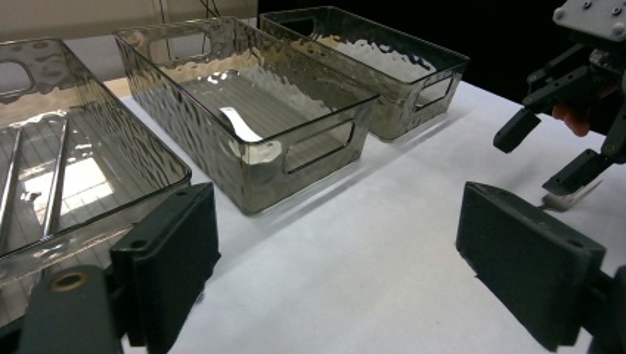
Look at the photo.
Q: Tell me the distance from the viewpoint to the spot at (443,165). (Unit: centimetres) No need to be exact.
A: Approx. 36 cm
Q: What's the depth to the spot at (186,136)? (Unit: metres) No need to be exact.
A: Approx. 0.30 m
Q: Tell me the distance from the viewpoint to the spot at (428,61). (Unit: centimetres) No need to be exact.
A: Approx. 45 cm
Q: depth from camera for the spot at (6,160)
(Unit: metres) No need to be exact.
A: Approx. 0.28 m
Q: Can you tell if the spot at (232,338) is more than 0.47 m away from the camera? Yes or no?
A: No
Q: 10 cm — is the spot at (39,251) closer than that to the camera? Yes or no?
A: No
